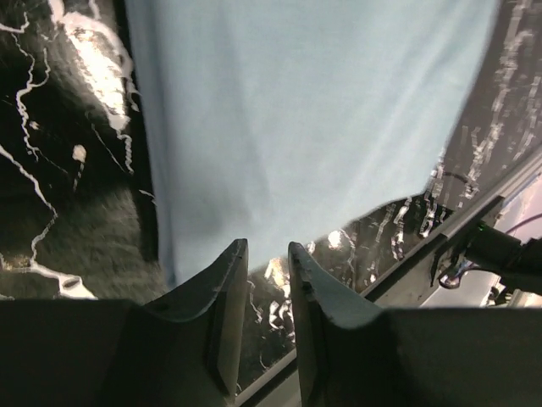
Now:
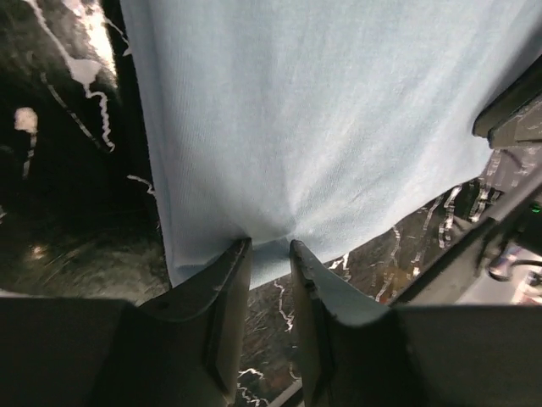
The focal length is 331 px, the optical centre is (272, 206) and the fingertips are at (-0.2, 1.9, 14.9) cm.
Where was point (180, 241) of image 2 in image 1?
[176, 239]
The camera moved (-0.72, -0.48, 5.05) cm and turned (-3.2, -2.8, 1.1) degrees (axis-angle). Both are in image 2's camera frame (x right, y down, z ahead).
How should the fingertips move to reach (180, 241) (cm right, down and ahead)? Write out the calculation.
Match in image 1: (176, 239)
Lens distortion: small
Corrected for the turn = (176, 239) rotated by (3.2, 2.8, -1.1) degrees = (194, 222)
Parallax in y = 222 - 241 = -19 px
Pixels from centre = 222 - 206 = 16 px
Depth = (focal length * move down - pixels from centre * move ahead) / parallax = (331 * (-0.48) - 16 * 5.05) / (-19) = (-158.88 - 80.8) / (-19) = -239.68 / (-19) = 12.6 cm
Right of the camera = (x - centre x) * depth / focal length = (180 - 272) * 12.6 / 331 = -3.5 cm
Down from the camera = (y - centre y) * depth / focal length = (241 - 206) * 12.6 / 331 = 1.3 cm
Offset = (right, down, depth) - fingertips = (-3.5, 1.3, 12.6) - (-0.2, 1.9, 14.9) = (-3.3, -0.6, -2.3) cm
Between the fingers? no
